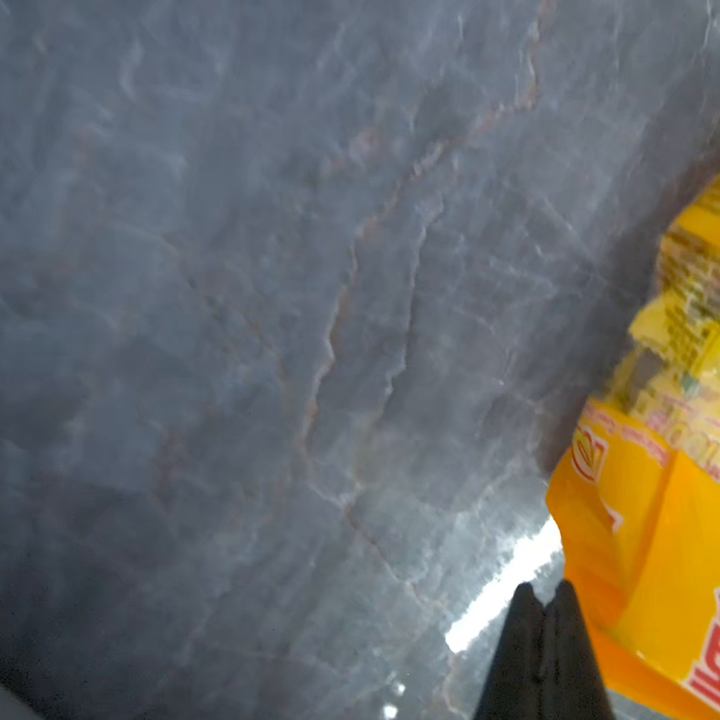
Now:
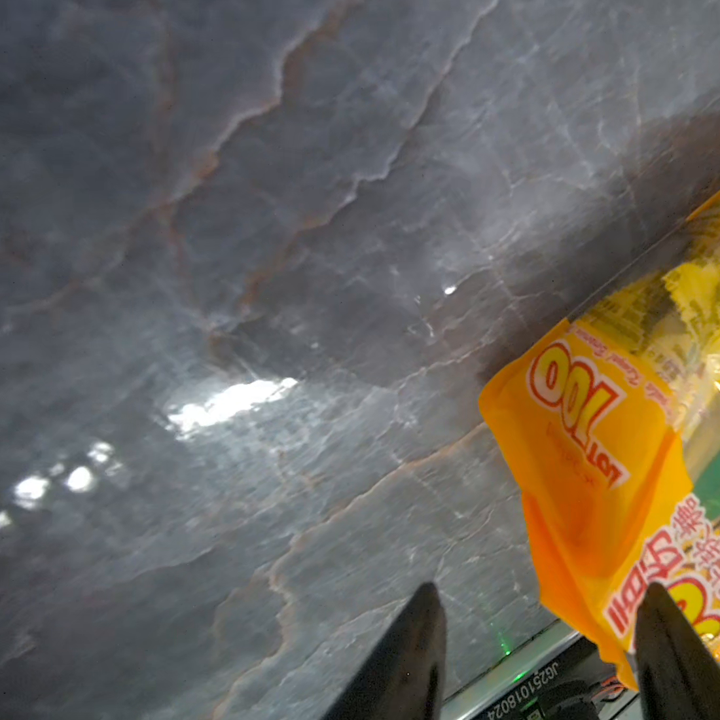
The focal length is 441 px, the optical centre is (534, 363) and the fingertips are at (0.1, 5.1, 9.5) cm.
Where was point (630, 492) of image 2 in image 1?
[629, 536]
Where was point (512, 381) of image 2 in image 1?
[568, 472]
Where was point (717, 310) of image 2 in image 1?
[689, 331]
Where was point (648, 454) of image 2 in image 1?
[644, 493]
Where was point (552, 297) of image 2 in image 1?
[572, 388]
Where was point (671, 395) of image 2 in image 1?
[646, 428]
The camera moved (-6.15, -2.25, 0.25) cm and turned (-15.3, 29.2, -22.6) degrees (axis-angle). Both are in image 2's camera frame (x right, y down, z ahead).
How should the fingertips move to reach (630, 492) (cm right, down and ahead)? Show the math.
Same point in image 1: (629, 536)
Lens distortion: small
With the camera's turn undone = (629, 536) rotated by (15.3, -29.2, 22.6) degrees = (353, 394)
Disparity in x = 353 − 630 = -277 px
Pixels from centre = 353 − 534 = -181 px
Depth = (focal length × move right − pixels from centre × move ahead) / disparity = (441 × (-6.15) − (-181) × 0.25) / (-277) = (-2712.15 − (-45.25)) / (-277) = -2666.9 / (-277) = 9.6 cm
Right of the camera ≈ 2.1 cm
Down from the camera ≈ 2.6 cm
Offset = (right, down, depth) − fingertips = (2.1, 2.6, 9.6) − (0.1, 5.1, 9.5) = (2.0, -2.5, 0.1) cm
Between the fingers? no
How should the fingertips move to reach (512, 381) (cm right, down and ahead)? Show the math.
Same point in image 1: (568, 472)
Lens distortion: small
With the camera's turn undone = (568, 472) rotated by (15.3, -29.2, 22.6) degrees = (312, 315)
Disparity in x = 312 − 512 = -200 px
Pixels from centre = 312 − 534 = -222 px
Depth = (focal length × move right − pixels from centre × move ahead) / disparity = (441 × (-6.15) − (-222) × 0.25) / (-200) = (-2712.15 − (-55.5)) / (-200) = -2656.65 / (-200) = 13.3 cm
Right of the camera = (x − centre x) × depth / focal length = (512 − 534) × 13.3 / 441 = -0.7 cm
Down from the camera = (y − centre y) × depth / focal length = (381 − 363) × 13.3 / 441 = 0.5 cm
Offset = (right, down, depth) − fingertips = (-0.7, 0.5, 13.3) − (0.1, 5.1, 9.5) = (-0.8, -4.6, 3.8) cm
Between the fingers? no
